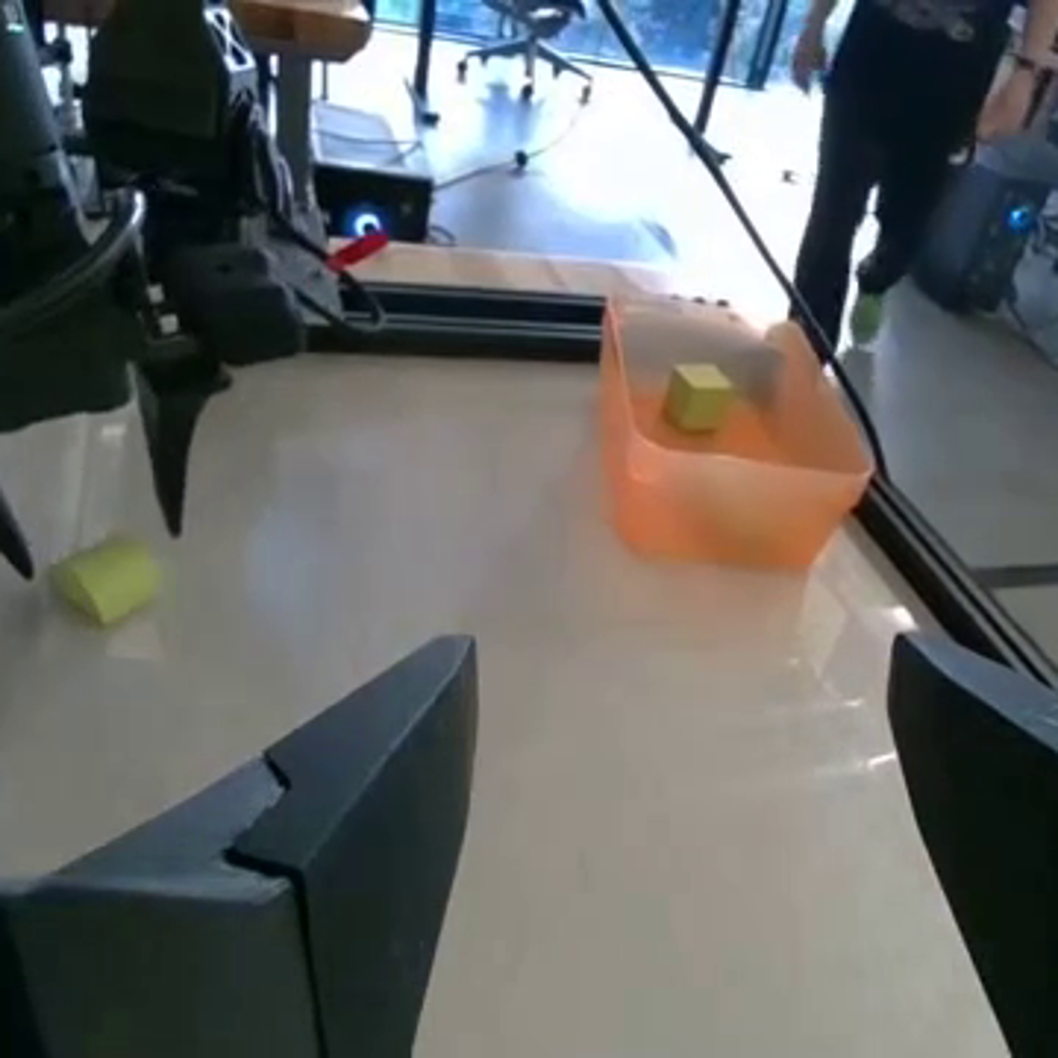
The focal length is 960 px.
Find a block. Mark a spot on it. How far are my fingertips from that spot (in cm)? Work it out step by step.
Where the fingertips would meet: pixel (709, 684), depth ≈ 10.9 cm
Block: pixel (110, 583), depth ≈ 37.4 cm
Forward = object depth - fingertip depth = 37.4 - 10.9 = 26.5 cm
Right of the fingertips ≈ -21.0 cm
Down from the fingertips ≈ 0.6 cm
Distance = √(forward² + right² + down²) = √(26.5² + (-21.0)² + 0.6²) = 33.8 cm
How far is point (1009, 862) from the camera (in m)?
0.08
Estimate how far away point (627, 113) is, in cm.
408.9
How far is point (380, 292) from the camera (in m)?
0.61
